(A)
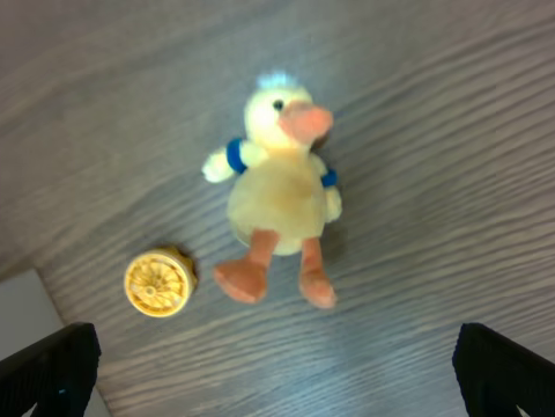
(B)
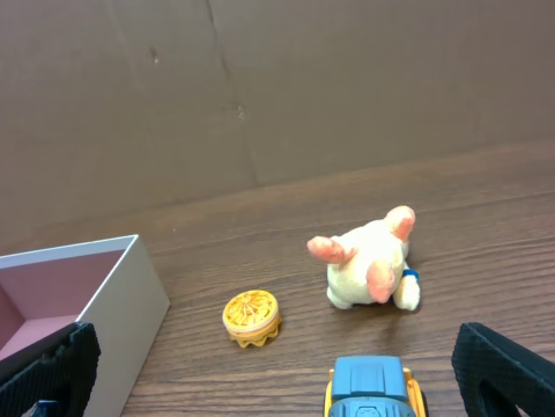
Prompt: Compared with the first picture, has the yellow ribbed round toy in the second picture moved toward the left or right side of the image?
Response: right

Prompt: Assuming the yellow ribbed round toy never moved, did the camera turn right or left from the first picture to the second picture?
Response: left

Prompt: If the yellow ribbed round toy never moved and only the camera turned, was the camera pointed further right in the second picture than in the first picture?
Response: no

